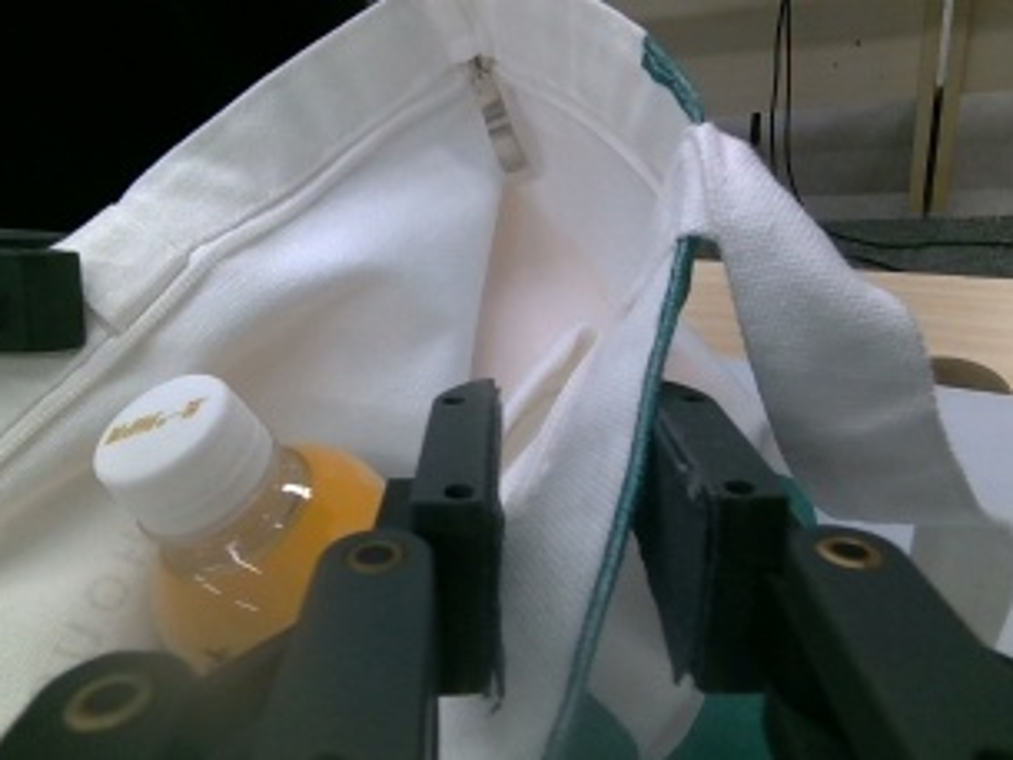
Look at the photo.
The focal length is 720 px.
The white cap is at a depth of 13.6 cm.
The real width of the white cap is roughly 2.9 cm.
